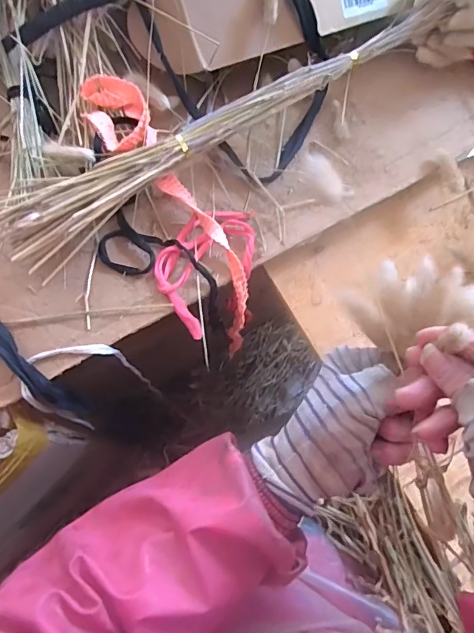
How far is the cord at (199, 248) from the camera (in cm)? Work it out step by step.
Edge pixels: (232, 211), (232, 351)
Real size ~ 12.2 cm
Size in pixels = 351 - 211 = 140 px
Focal length ~ 470 px
Depth = focal length * real size / size in pixels = 470 * 12.2 / 140 = 41.0 cm
